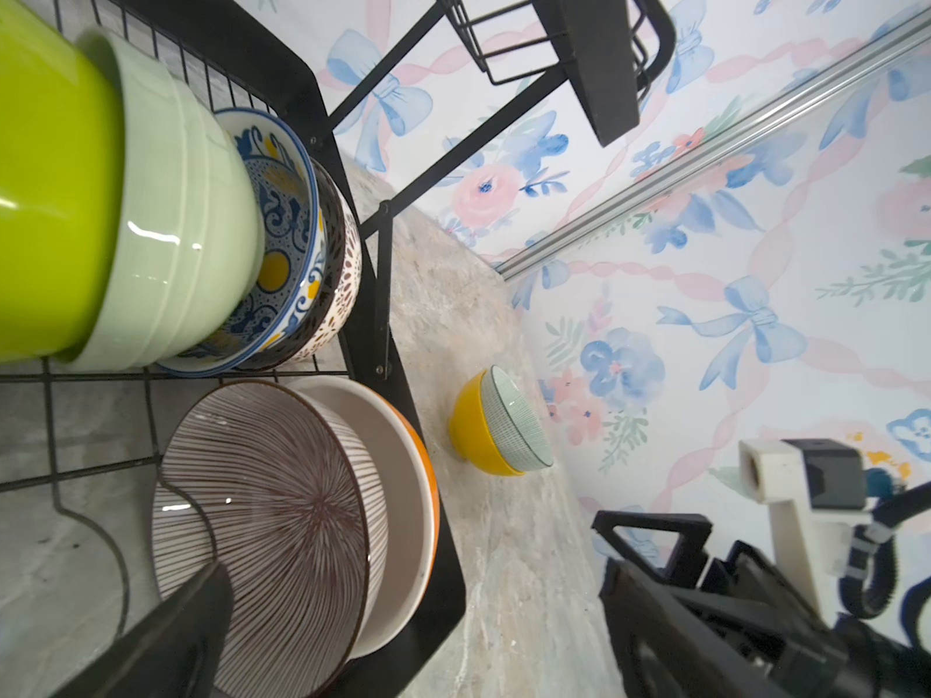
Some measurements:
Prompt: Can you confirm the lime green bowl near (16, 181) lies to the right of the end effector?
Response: no

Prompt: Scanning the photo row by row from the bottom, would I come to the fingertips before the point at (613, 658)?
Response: No.

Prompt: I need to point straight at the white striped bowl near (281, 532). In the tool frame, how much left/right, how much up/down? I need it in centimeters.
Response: To center the white striped bowl near (281, 532) on the tool axis, the gripper moves 6.3 cm to the left and 5.9 cm down.

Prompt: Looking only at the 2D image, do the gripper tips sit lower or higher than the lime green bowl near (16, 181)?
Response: In the 2D image, the gripper tips appear lower than the lime green bowl near (16, 181).

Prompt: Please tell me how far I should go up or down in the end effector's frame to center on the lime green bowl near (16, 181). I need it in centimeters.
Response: In the gripper frame, the vertical correction needed to align with the lime green bowl near (16, 181) is 8.1 cm up.

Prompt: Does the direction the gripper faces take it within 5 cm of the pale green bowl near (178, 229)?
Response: no

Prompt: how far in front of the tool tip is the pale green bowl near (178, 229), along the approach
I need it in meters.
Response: The pale green bowl near (178, 229) lies ahead of the gripper tips, along the gripper axis, by 0.061 m.

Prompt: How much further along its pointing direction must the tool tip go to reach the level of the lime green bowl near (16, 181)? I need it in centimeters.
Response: In the pointing direction, the distance still to close between the jaws and the lime green bowl near (16, 181) is 3.7 cm.

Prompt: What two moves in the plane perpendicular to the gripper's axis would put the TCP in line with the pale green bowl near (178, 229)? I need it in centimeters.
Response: Aligning the claw with the pale green bowl near (178, 229) in gripper coordinates takes 7.4 cm to the left and 6.6 cm up.

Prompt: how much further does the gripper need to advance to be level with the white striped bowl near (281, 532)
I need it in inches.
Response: The white striped bowl near (281, 532) lies ahead of the gripper tips, along the gripper axis, by 2.4 in.

